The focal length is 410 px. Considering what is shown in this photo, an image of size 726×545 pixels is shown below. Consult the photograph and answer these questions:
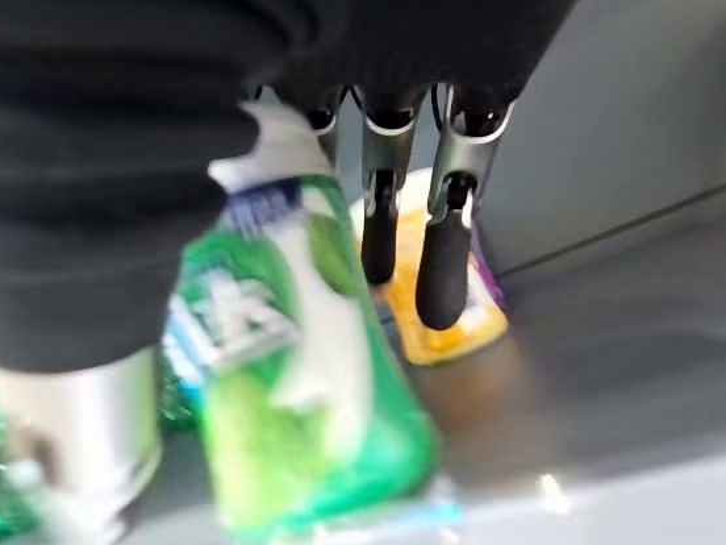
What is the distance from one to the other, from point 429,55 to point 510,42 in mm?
13

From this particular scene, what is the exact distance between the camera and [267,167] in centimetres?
8.4

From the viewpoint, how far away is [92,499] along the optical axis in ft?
0.26

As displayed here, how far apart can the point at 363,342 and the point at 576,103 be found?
31.7 cm

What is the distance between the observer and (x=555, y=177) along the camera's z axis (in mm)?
337

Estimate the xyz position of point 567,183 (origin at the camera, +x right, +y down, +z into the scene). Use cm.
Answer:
(15.9, -6.9, 33.5)

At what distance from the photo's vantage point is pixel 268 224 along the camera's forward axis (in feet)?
0.27

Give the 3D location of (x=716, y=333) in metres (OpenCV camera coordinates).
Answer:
(0.101, 0.018, 0.122)

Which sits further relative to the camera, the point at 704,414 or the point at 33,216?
the point at 704,414

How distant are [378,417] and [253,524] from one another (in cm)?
3.1

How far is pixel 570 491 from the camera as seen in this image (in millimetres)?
83

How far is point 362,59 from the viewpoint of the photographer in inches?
2.67

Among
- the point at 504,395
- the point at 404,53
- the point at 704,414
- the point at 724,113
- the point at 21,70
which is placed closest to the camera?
the point at 21,70

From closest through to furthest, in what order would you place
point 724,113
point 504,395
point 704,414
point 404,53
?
1. point 404,53
2. point 704,414
3. point 504,395
4. point 724,113

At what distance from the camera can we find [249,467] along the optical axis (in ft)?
0.25

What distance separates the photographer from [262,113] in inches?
3.39

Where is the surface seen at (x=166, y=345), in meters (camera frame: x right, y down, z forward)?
(-0.038, 0.014, 0.078)

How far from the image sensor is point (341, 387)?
7.8cm

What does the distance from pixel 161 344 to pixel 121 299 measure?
16 mm

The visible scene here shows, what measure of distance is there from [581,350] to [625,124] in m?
0.24

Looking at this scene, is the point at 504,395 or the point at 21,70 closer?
the point at 21,70

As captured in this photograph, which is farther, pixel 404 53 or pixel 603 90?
pixel 603 90

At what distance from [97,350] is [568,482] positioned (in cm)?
9.2
